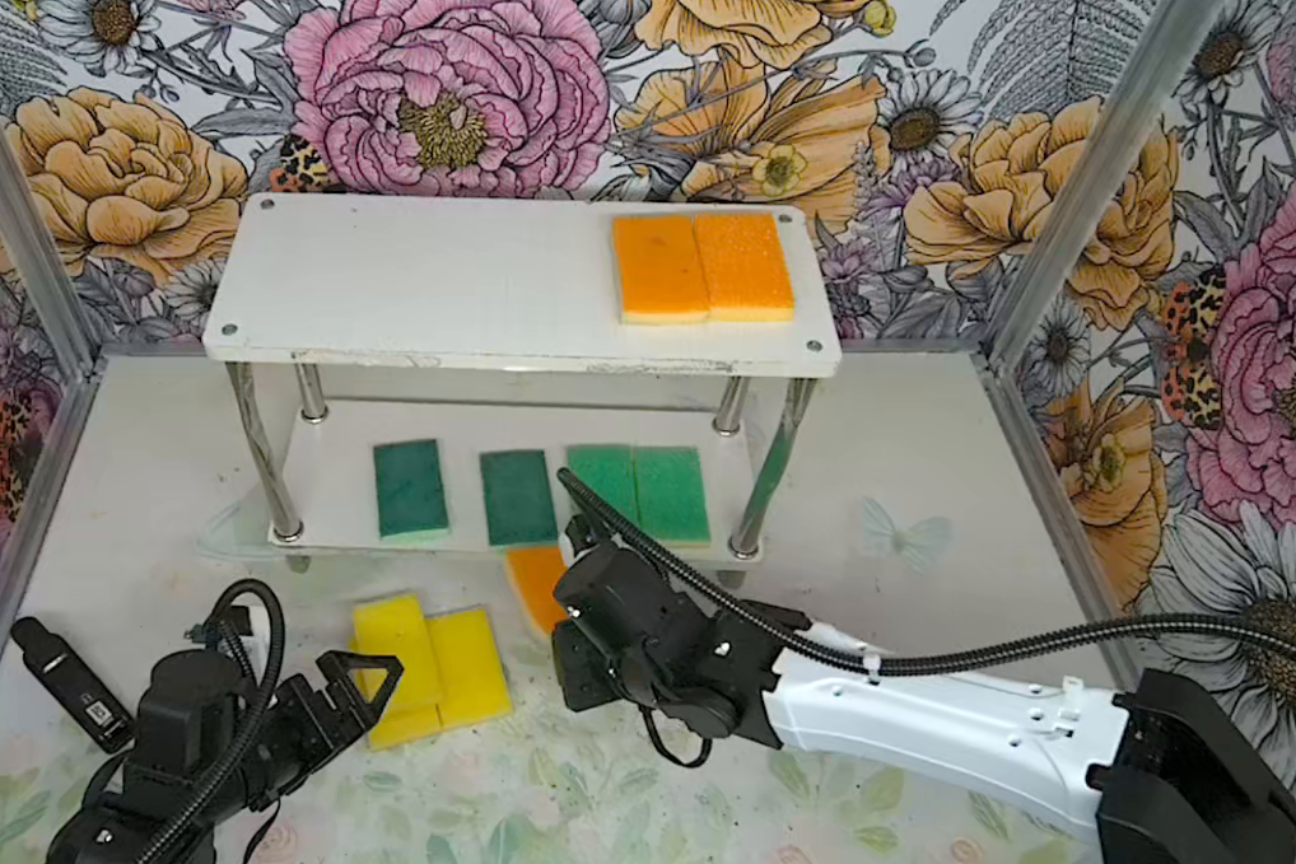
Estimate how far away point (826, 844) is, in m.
0.851
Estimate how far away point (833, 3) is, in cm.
95.2
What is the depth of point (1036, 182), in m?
1.111
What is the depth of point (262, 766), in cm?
68.8
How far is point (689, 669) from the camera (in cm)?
60.5
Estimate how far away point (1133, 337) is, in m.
1.047
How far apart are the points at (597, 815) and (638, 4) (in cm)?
77.4
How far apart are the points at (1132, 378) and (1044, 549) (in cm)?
20.5
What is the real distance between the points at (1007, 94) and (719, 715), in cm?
80.2
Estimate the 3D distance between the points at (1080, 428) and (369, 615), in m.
0.851
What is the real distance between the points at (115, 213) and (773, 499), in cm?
80.6
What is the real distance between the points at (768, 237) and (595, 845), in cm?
54.7
